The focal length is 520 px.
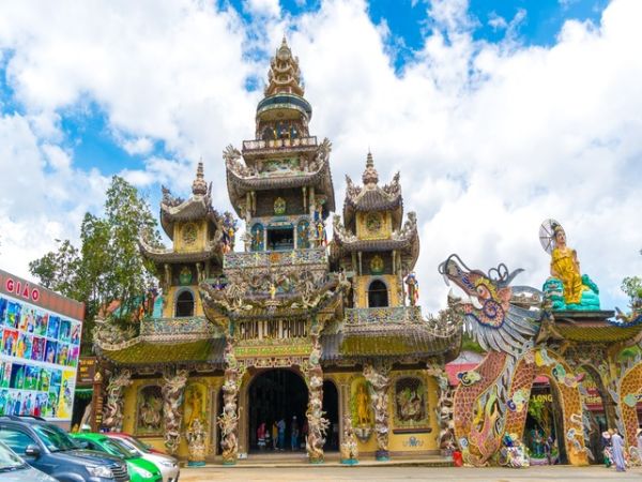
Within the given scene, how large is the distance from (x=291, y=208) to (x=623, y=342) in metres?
14.9

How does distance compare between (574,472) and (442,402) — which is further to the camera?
(442,402)

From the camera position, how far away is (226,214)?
25.4m

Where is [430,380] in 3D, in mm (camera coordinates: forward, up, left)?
(19672, -5315, -4175)

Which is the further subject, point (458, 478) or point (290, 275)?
point (290, 275)

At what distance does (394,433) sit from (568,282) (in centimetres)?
882

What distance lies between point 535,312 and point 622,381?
11.8ft

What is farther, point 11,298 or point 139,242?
point 139,242

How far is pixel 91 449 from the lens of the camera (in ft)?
31.0

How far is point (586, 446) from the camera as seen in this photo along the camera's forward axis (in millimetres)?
17688

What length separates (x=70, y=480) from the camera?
7.16 m

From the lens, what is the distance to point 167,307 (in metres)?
23.8

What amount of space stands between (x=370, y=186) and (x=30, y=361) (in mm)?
15705

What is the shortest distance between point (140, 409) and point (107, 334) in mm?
3290

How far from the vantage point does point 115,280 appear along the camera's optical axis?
26.0 meters

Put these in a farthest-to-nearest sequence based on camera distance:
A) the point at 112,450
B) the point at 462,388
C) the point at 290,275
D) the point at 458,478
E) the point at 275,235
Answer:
the point at 275,235
the point at 290,275
the point at 462,388
the point at 458,478
the point at 112,450

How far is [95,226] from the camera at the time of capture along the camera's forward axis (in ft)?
87.1

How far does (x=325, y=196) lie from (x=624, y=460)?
52.2 feet

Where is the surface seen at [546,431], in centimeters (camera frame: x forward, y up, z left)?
(2372, -872, -1034)

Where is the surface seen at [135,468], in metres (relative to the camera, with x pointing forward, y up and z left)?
(9.45, -4.16, 3.40)

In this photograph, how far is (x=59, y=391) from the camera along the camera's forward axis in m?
15.3

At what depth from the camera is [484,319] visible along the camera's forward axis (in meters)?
17.4

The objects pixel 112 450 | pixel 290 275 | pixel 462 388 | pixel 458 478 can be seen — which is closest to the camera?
pixel 112 450
